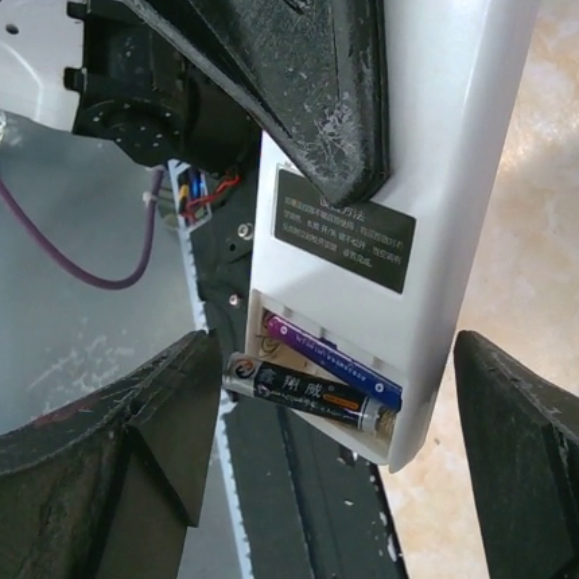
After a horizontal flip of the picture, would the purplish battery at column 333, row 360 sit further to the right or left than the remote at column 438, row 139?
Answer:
right
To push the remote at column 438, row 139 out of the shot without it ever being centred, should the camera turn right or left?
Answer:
left
